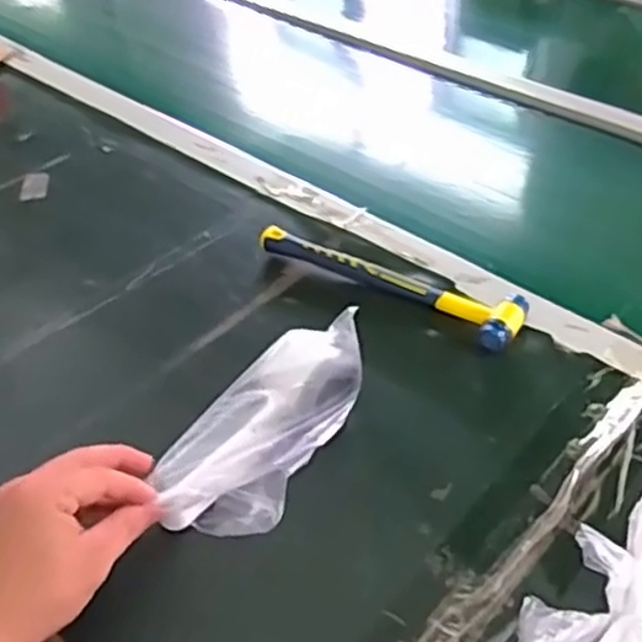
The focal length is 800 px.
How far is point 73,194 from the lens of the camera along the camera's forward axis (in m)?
0.827

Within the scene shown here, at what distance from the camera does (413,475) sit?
1.809 ft

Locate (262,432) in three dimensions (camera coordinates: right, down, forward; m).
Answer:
(-0.039, 0.074, 0.537)

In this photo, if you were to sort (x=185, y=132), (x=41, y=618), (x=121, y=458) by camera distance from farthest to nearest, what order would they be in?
(x=185, y=132) → (x=121, y=458) → (x=41, y=618)

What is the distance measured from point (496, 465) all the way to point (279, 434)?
15.1cm

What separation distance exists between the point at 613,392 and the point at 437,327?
0.144 m

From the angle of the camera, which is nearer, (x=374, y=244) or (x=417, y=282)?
(x=417, y=282)

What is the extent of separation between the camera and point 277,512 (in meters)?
0.523

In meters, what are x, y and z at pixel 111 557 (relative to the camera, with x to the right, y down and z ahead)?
(-0.119, 0.135, 0.462)

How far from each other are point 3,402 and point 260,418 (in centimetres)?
23.7

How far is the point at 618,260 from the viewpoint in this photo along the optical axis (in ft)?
2.413

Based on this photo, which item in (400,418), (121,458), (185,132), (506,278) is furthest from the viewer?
(185,132)

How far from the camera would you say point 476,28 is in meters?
1.358

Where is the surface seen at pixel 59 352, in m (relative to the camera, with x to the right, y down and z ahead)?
(-0.216, 0.026, 0.672)

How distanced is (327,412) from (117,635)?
19.8 centimetres

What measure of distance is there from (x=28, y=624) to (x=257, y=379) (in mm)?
205

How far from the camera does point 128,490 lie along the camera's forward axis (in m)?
0.483

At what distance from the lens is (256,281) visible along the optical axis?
730 millimetres

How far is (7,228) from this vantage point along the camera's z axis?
795mm

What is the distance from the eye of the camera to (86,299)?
0.702 meters

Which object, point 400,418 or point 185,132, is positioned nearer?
point 400,418

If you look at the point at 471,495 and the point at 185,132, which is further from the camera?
the point at 185,132

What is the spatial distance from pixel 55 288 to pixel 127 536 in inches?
12.13
